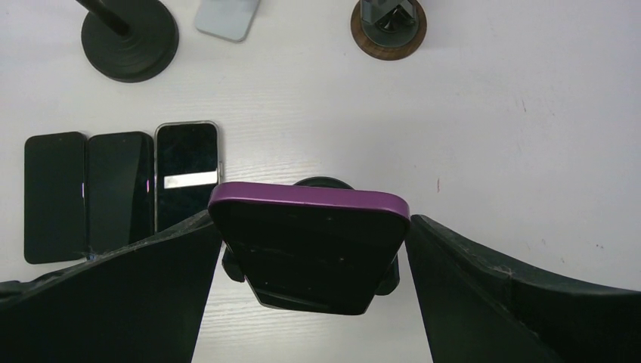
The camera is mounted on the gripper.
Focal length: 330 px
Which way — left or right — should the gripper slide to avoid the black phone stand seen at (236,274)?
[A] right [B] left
A
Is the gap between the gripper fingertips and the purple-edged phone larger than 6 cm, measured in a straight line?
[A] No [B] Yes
A
